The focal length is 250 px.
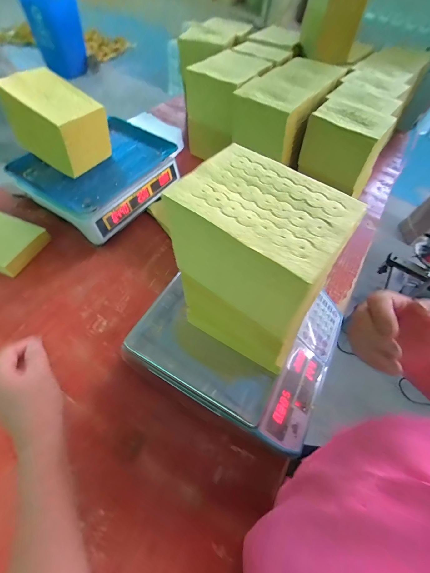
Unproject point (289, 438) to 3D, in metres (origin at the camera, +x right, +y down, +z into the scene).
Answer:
(0.112, 0.228, 0.375)

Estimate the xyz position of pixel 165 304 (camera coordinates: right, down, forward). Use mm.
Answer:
(-82, 29, 416)

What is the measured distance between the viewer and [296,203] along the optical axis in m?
0.237

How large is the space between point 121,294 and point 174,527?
392 millimetres

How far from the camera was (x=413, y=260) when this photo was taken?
1571 millimetres

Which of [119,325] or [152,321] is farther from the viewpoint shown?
[119,325]

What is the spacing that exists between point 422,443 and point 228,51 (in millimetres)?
953

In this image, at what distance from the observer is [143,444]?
398 mm

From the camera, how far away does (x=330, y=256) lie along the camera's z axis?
204 millimetres

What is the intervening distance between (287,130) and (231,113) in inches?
6.31

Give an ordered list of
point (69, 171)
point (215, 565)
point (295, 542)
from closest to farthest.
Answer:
point (295, 542) < point (215, 565) < point (69, 171)

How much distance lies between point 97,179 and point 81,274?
0.209 meters

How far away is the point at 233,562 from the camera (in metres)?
0.335

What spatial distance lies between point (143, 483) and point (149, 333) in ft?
0.730

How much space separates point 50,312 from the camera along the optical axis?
49.2 cm

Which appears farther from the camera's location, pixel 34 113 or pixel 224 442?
pixel 34 113

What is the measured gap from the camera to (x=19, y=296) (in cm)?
50.1

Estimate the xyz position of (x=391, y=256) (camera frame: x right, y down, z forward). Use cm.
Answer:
(118.5, -20.2, 167.3)

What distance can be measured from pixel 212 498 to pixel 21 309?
0.478m

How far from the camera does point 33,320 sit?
0.481 metres

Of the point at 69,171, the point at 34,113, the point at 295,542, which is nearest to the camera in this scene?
the point at 295,542

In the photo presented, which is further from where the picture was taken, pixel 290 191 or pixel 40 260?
pixel 40 260

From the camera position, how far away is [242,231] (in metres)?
0.215
